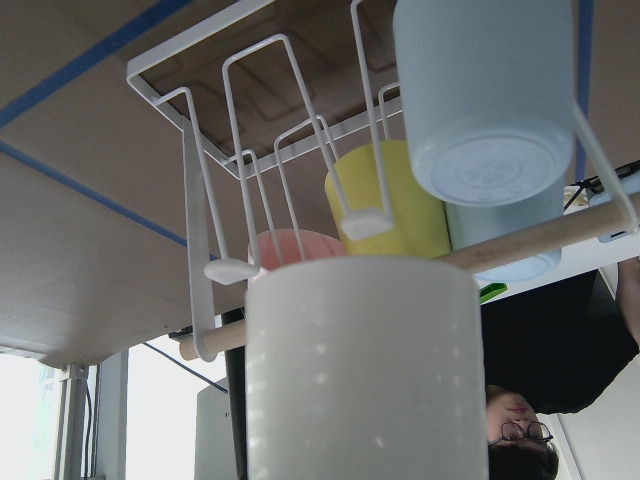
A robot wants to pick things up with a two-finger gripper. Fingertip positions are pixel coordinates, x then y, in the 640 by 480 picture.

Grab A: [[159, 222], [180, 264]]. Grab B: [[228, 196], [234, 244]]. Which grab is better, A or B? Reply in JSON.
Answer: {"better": "B", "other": "misses"}

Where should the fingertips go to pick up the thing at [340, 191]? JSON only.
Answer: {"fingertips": [[190, 225], [361, 205]]}

